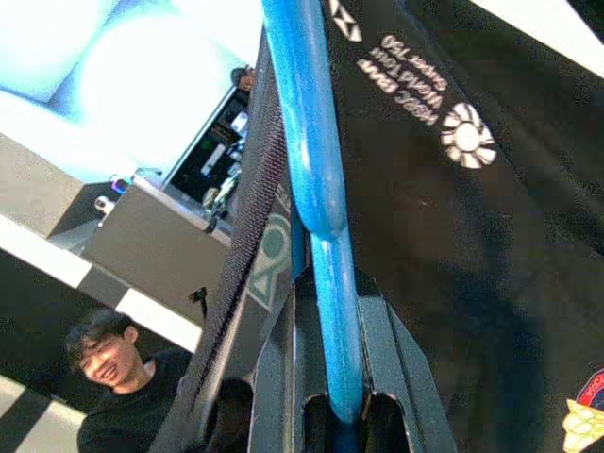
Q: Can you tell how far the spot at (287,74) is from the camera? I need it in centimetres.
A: 6.0
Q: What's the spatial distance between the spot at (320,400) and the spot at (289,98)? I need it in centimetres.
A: 5.1
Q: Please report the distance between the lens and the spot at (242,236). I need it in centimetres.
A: 9.4
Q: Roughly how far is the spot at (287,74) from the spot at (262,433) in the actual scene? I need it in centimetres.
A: 5.8
